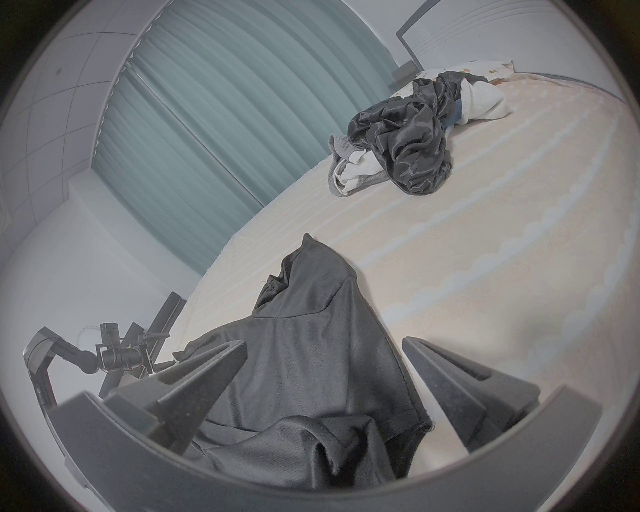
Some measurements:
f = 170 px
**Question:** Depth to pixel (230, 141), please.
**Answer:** roughly 1.237 m

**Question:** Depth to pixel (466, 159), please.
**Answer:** roughly 0.186 m

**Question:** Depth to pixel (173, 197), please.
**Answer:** roughly 1.492 m

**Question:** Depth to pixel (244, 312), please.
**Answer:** roughly 0.314 m

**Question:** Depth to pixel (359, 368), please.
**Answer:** roughly 0.115 m

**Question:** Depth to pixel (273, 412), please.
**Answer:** roughly 0.127 m

